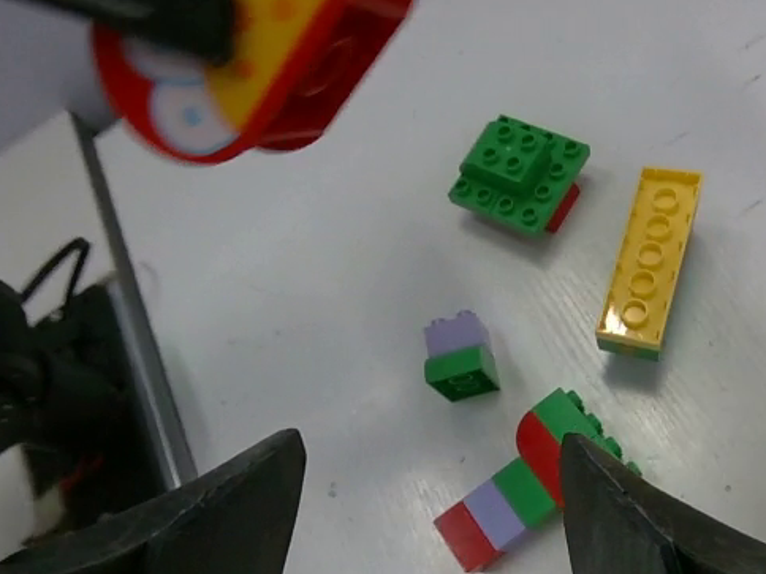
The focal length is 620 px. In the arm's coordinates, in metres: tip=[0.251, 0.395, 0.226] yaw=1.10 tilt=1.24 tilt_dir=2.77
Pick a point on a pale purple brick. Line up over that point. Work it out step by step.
Pale purple brick: at (489, 506)
Going straight down, the gripper lands at: (542, 523)
Error right in the image: about -0.026 m
Error up in the image: about 0.009 m
Image right, in the arm's axes = (cos(yaw), sin(yaw)) = (cos(1.10), sin(1.10)) = (0.454, 0.891)
Image up, in the arm's axes = (-sin(yaw), cos(yaw)) = (-0.891, 0.454)
Move = error right * image right + error up * image up = -0.026 * (0.454, 0.891) + 0.009 * (-0.891, 0.454) = (-0.020, -0.019) m
Target = tip + move = (0.251, 0.395) + (-0.020, -0.019) = (0.231, 0.376) m
Length of the move = sqrt((-0.020)^2 + (-0.019)^2) = 0.028 m
Lined up to begin with (within 0.02 m)? 0.028 >= 0.02, so no
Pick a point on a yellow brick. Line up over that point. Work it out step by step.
Yellow brick: at (640, 293)
Going straight down, the gripper lands at: (542, 523)
Error right in the image: about 0.057 m
Error up in the image: about 0.108 m
Image right, in the arm's axes = (cos(yaw), sin(yaw)) = (cos(1.10), sin(1.10)) = (0.454, 0.891)
Image up, in the arm's axes = (-sin(yaw), cos(yaw)) = (-0.891, 0.454)
Move = error right * image right + error up * image up = 0.057 * (0.454, 0.891) + 0.108 * (-0.891, 0.454) = (-0.070, 0.100) m
Target = tip + move = (0.251, 0.395) + (-0.070, 0.100) = (0.181, 0.495) m
Length of the move = sqrt((-0.070)^2 + 0.100^2) = 0.122 m
Lined up to begin with (within 0.02 m)? 0.122 >= 0.02, so no
